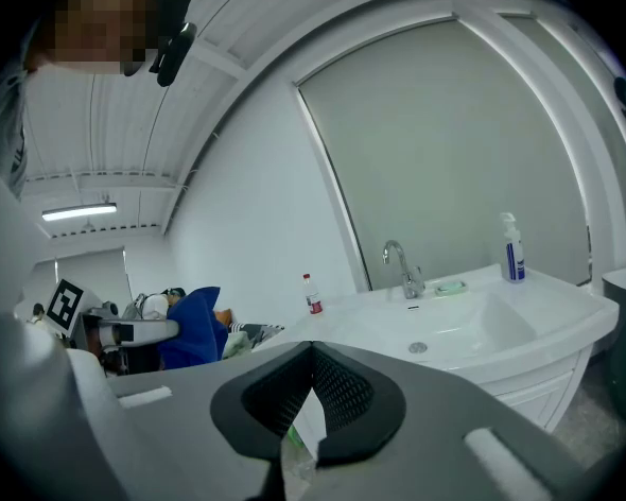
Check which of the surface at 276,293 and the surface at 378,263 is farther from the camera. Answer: the surface at 276,293
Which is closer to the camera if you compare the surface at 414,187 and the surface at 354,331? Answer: the surface at 354,331
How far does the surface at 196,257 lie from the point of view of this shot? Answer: about 1942 millimetres
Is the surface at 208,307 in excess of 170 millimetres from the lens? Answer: yep
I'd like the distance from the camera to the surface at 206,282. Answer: about 1843 millimetres
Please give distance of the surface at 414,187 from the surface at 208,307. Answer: about 979 millimetres
